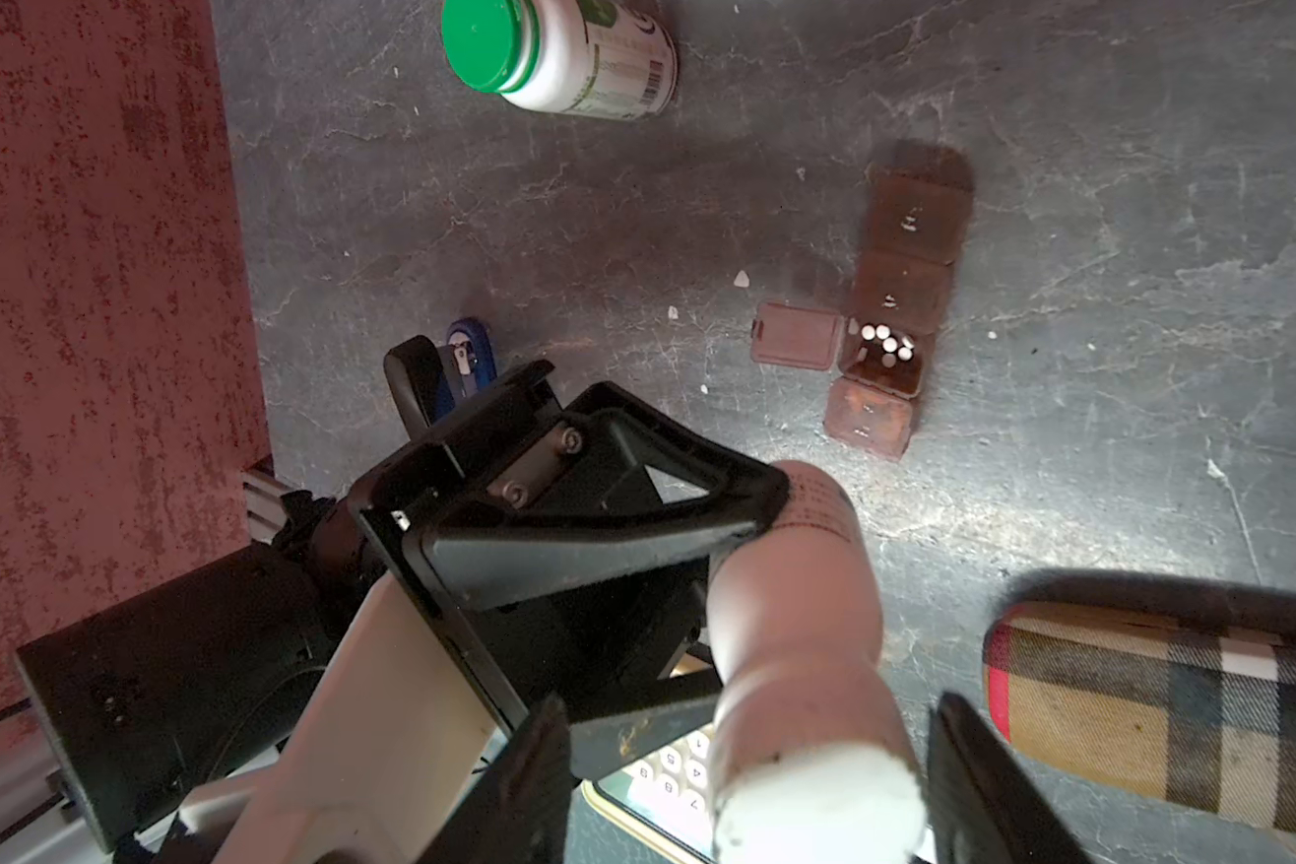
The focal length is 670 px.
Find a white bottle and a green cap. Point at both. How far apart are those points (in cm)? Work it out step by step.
White bottle: pixel (549, 45), depth ~ 26.8 cm
Green cap: pixel (489, 17), depth ~ 25.5 cm
Gap across the image ~ 2.0 cm
Depth gap = 26.8 - 25.5 = 1.3 cm
Distance = sqrt(gap across the image**2 + depth gap**2) = sqrt(2.0**2 + 1.3**2) = 2.4 cm
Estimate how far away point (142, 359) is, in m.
0.592
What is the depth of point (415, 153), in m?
0.454
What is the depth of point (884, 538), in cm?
33.4
